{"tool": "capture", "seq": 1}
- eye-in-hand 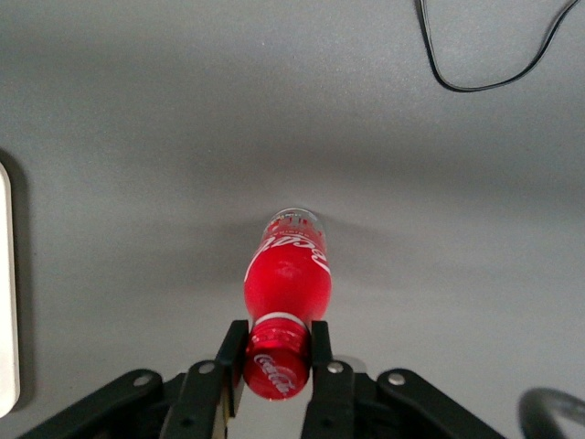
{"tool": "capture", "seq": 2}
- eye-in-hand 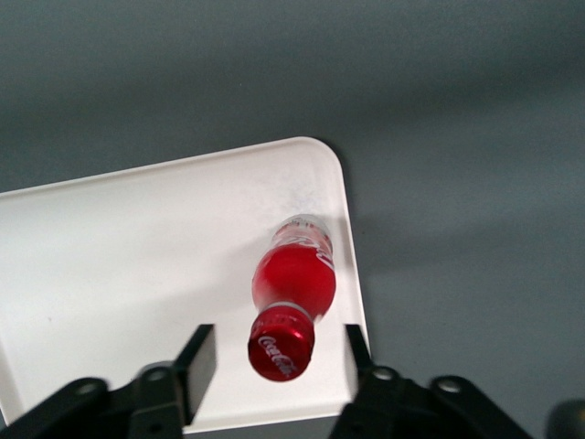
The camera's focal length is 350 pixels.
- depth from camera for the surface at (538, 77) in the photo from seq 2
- 28.9 cm
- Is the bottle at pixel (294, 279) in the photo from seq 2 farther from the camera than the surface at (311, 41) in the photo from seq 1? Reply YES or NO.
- NO
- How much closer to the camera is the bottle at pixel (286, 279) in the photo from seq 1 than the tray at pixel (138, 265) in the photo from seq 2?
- 15.8 cm
